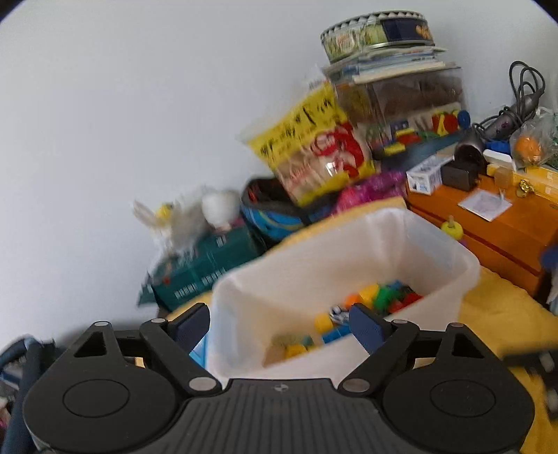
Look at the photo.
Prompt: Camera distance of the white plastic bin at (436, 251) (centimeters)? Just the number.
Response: 25.2

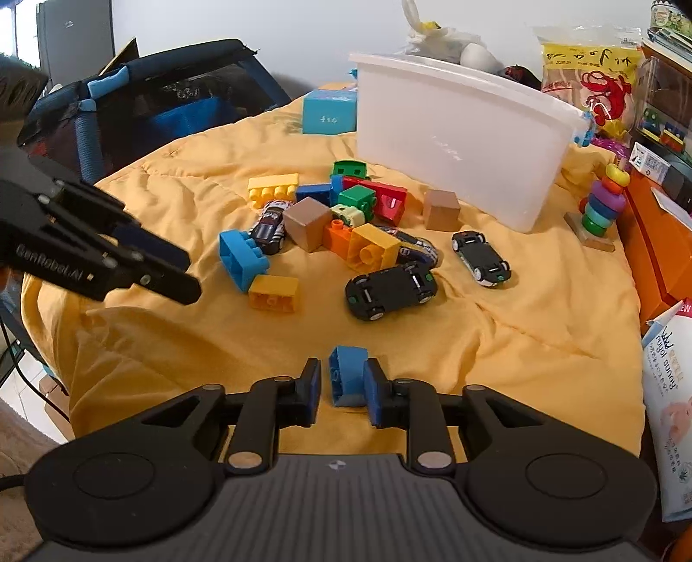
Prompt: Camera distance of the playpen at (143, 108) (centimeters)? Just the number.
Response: 61.2

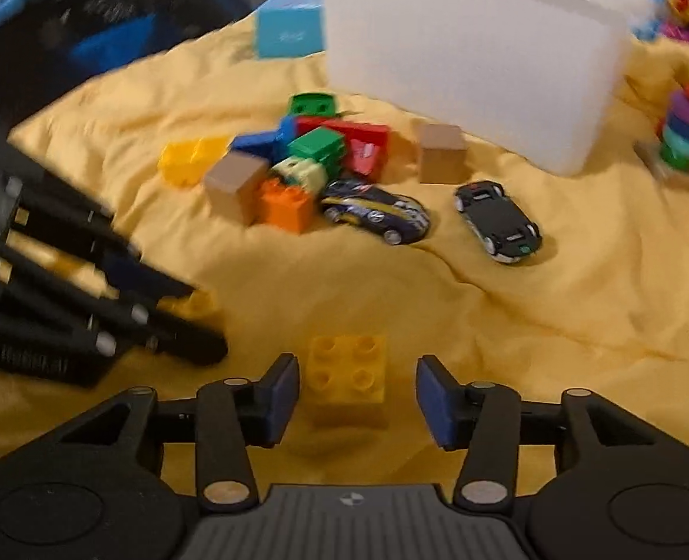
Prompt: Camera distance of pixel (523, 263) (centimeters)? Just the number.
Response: 22.2

